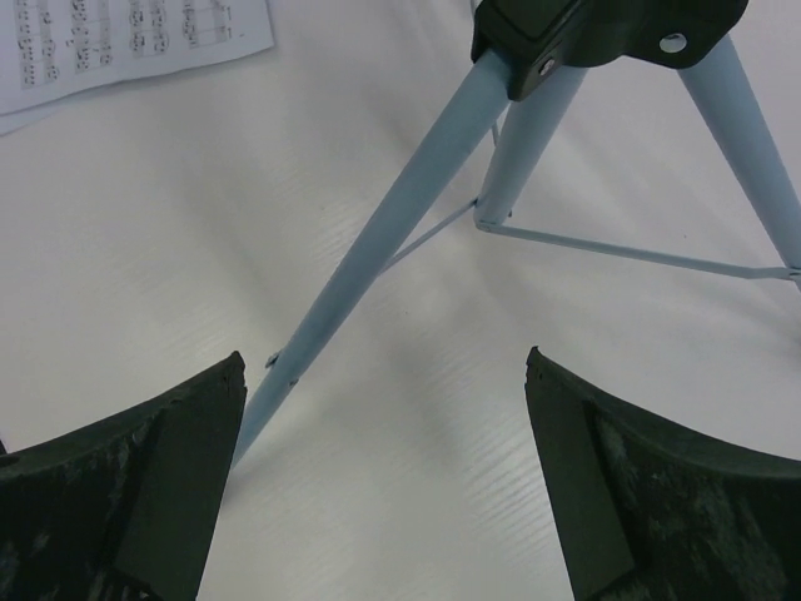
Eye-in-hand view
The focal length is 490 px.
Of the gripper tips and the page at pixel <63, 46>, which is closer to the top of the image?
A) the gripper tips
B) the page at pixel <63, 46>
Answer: B)
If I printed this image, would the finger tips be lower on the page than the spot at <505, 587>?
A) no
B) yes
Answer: A)
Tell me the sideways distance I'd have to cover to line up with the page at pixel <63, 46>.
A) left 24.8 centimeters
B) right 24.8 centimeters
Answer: A)
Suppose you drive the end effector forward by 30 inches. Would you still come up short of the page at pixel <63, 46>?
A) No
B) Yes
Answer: A)
